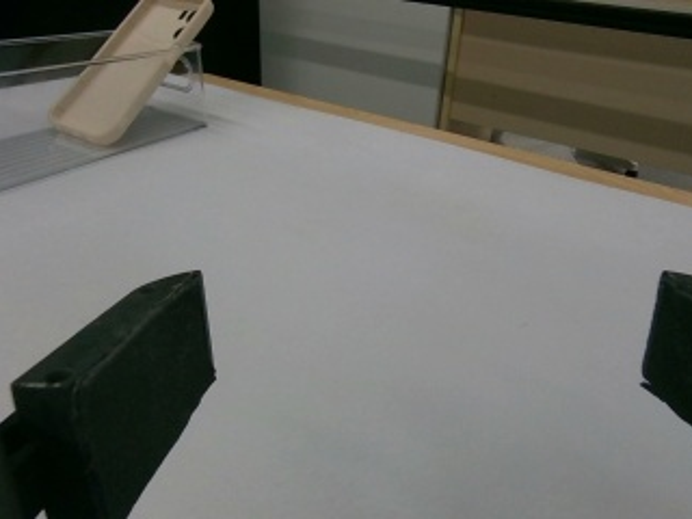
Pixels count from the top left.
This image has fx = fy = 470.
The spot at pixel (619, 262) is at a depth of 29 centimetres.
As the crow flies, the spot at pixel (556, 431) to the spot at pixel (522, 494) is 3 centimetres.
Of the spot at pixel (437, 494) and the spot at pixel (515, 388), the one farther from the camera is the spot at pixel (515, 388).
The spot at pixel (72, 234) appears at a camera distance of 30 centimetres.
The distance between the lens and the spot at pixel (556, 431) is 18 centimetres.
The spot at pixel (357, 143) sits 44 centimetres from the camera.
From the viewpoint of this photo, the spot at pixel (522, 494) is 16 centimetres away.
